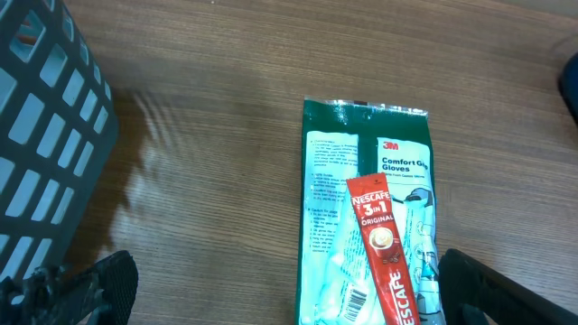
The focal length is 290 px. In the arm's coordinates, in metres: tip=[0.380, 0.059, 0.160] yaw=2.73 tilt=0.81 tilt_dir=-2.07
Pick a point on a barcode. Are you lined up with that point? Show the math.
Barcode: at (358, 297)
Spot straight below the gripper: (269, 268)
Offset right in the image ≈ 0.067 m
Offset up in the image ≈ -0.020 m
Image right, in the arm's axes = (cos(yaw), sin(yaw)) = (cos(2.73), sin(2.73)) = (-0.916, 0.400)
Image up, in the arm's axes = (-sin(yaw), cos(yaw)) = (-0.400, -0.916)
Move = offset right × image right + offset up × image up = 0.067 × (-0.916, 0.400) + (-0.020) × (-0.400, -0.916) = (-0.053, 0.045) m
New position = tip + move = (0.380, 0.059) + (-0.053, 0.045) = (0.327, 0.104) m
Distance to move = √((-0.053)² + 0.045²) = 0.070 m
Lined up (within 0.02 m)? 0.070 ≥ 0.02, so no
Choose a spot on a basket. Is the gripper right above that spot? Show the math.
Basket: at (59, 122)
Spot straight below the gripper: (269, 268)
Offset right in the image ≈ -0.137 m
Offset up in the image ≈ 0.083 m
Image right, in the arm's axes = (cos(yaw), sin(yaw)) = (cos(2.73), sin(2.73)) = (-0.916, 0.400)
Image up, in the arm's axes = (-sin(yaw), cos(yaw)) = (-0.400, -0.916)
Move = offset right × image right + offset up × image up = -0.137 × (-0.916, 0.400) + 0.083 × (-0.400, -0.916) = (0.092, -0.131) m
New position = tip + move = (0.380, 0.059) + (0.092, -0.131) = (0.472, -0.072) m
Distance to move = √(0.092² + (-0.131)²) = 0.160 m
Lined up (within 0.02 m)? 0.160 ≥ 0.02, so no
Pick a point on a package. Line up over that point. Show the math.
Package: at (366, 139)
Spot straight below the gripper: (269, 268)
Offset right in the image ≈ 0.091 m
Offset up in the image ≈ 0.123 m
Image right, in the arm's axes = (cos(yaw), sin(yaw)) = (cos(2.73), sin(2.73)) = (-0.916, 0.400)
Image up, in the arm's axes = (-sin(yaw), cos(yaw)) = (-0.400, -0.916)
Move = offset right × image right + offset up × image up = 0.091 × (-0.916, 0.400) + 0.123 × (-0.400, -0.916) = (-0.133, -0.076) m
New position = tip + move = (0.380, 0.059) + (-0.133, -0.076) = (0.247, -0.017) m
Distance to move = √((-0.133)² + (-0.076)²) = 0.153 m
Lined up already (within 0.02 m)? 0.153 ≥ 0.02, so no
